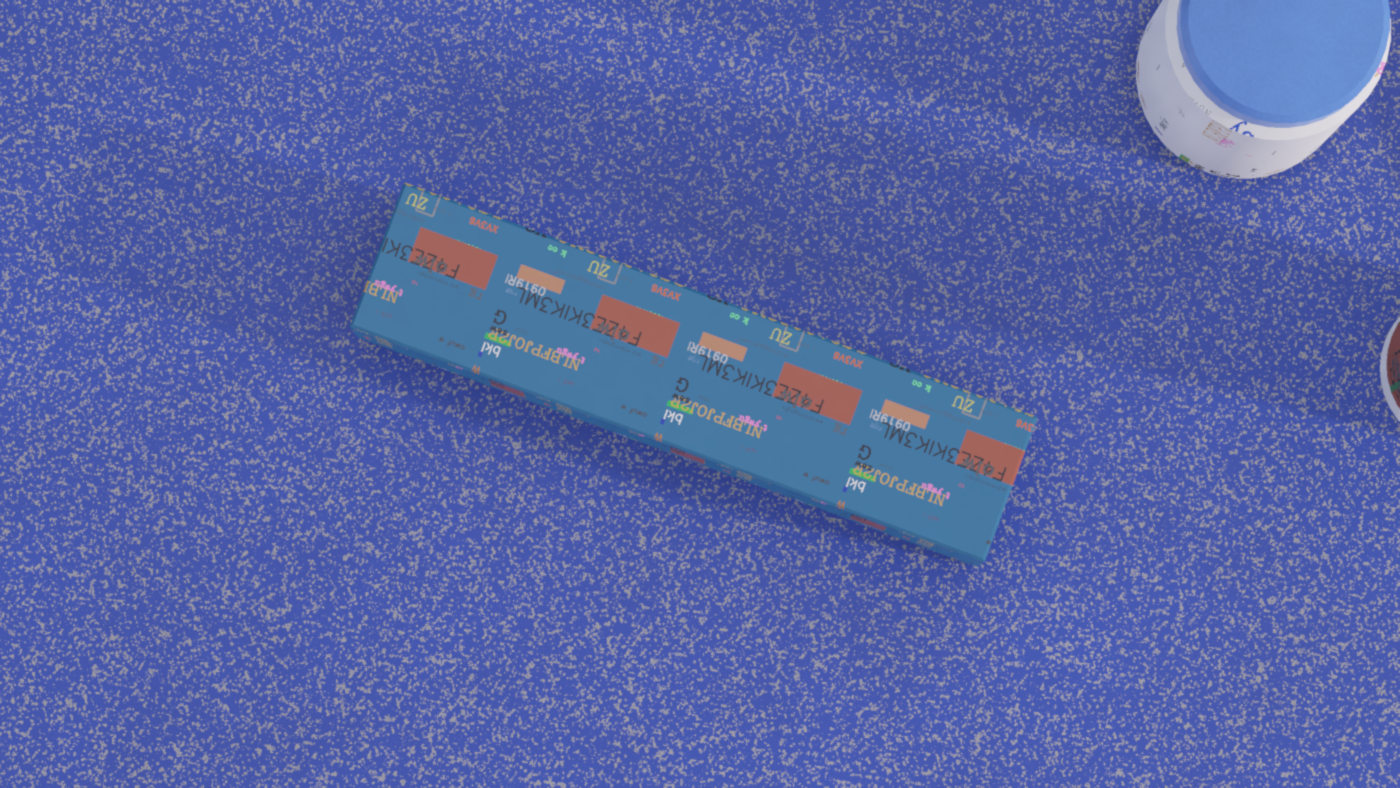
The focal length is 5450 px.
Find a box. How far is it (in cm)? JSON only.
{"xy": [692, 375], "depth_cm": 155.8}
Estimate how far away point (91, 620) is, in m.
1.592
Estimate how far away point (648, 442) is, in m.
1.582
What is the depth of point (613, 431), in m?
1.592
